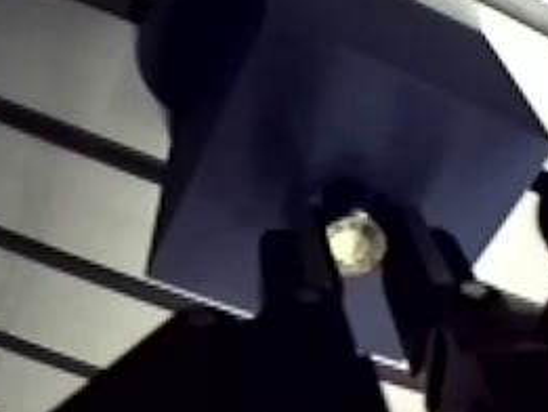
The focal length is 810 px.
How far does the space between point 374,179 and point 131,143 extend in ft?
0.337

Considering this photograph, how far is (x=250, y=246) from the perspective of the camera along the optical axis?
19.3cm

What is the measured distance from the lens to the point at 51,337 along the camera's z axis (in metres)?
0.304

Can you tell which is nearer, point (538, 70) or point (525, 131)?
point (525, 131)

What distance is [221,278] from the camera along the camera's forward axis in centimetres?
19.8

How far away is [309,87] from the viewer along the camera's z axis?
171 millimetres

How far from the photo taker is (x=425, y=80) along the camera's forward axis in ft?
0.564

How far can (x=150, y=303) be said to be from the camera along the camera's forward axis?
29.6 cm

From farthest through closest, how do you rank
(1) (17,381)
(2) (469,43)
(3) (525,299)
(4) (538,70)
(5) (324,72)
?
(1) (17,381), (3) (525,299), (4) (538,70), (2) (469,43), (5) (324,72)

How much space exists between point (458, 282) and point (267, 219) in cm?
5.7

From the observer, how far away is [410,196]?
0.611ft

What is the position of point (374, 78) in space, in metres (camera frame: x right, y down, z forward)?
(0.022, -0.027, 0.171)

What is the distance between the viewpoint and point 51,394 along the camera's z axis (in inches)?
12.67

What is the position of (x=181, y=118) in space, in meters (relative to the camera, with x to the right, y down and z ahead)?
(-0.026, -0.024, 0.225)

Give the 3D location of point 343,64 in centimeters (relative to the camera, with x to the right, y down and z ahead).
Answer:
(1.5, -3.0, 16.9)

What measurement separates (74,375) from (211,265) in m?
0.147

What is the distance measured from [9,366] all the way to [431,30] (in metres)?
0.215

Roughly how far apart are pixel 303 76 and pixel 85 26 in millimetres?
96

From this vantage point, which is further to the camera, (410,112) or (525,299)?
(525,299)

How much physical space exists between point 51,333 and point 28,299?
0.018 metres

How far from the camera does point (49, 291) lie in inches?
11.49

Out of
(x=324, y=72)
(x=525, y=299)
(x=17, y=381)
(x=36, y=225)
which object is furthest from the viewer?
(x=17, y=381)

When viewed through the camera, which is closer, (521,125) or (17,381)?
(521,125)
